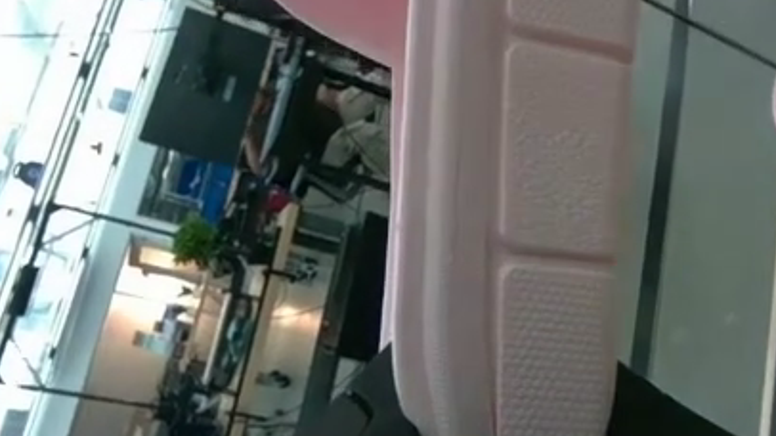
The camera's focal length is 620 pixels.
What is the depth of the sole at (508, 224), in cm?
6.9
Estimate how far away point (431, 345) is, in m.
0.067
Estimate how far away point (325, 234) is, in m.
3.009
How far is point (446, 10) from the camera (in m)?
0.067
